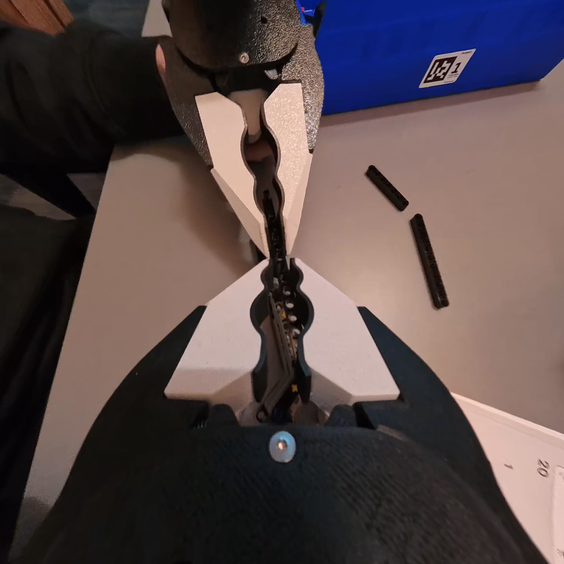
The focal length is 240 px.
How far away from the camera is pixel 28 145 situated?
25.1cm

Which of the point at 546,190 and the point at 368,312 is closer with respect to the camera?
the point at 368,312

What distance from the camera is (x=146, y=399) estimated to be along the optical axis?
2.44 inches

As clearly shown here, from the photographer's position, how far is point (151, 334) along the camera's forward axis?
0.197 meters

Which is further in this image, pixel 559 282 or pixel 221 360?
pixel 559 282

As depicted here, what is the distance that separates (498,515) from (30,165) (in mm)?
454

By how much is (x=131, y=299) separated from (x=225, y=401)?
0.184 m

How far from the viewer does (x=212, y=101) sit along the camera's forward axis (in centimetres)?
13.8

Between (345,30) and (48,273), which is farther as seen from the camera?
(48,273)

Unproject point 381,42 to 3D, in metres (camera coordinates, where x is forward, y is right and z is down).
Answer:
(0.202, 0.085, -0.205)

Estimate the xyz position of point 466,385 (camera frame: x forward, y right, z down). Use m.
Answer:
(0.180, 0.141, 0.079)

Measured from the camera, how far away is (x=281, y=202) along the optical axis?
0.494ft

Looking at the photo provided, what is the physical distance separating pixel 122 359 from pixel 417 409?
21.2 cm

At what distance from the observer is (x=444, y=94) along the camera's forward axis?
26.5 cm

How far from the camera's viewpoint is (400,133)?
25.5cm

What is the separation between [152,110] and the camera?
0.743ft

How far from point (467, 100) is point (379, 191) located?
0.164 m

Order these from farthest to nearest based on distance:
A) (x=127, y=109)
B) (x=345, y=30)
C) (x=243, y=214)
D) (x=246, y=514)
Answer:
1. (x=127, y=109)
2. (x=345, y=30)
3. (x=243, y=214)
4. (x=246, y=514)

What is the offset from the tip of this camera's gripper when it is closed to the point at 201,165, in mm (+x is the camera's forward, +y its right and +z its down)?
(96, -85, -108)

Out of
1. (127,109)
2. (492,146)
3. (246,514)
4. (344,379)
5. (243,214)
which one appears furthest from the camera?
(492,146)

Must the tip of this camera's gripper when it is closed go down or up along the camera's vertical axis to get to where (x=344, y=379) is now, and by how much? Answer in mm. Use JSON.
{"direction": "down", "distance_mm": 42}

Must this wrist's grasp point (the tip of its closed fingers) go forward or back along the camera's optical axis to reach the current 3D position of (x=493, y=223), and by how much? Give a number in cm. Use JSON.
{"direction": "forward", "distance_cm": 6.8}

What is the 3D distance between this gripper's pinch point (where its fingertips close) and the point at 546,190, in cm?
27.8

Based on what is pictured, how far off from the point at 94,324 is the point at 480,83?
0.459 meters

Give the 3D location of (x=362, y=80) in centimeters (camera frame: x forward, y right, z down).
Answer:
(23.3, 8.0, -19.8)

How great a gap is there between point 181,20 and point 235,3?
3.1cm

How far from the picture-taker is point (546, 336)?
0.189 metres
